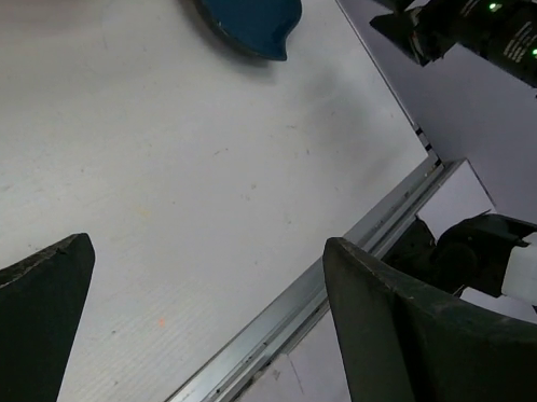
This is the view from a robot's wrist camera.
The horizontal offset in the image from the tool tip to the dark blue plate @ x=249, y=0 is 0.04m to the right.
